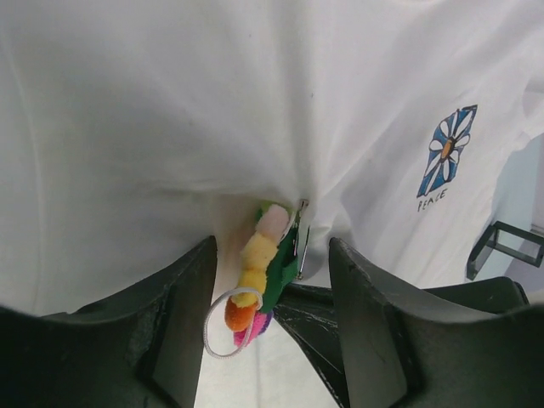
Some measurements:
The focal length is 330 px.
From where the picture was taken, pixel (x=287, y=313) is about 168mm away.
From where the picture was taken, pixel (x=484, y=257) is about 532mm away.
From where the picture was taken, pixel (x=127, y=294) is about 87mm away.
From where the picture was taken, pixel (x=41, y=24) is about 82mm away.
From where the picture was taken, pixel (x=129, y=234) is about 120mm away.
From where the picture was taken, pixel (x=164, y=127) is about 113mm away.
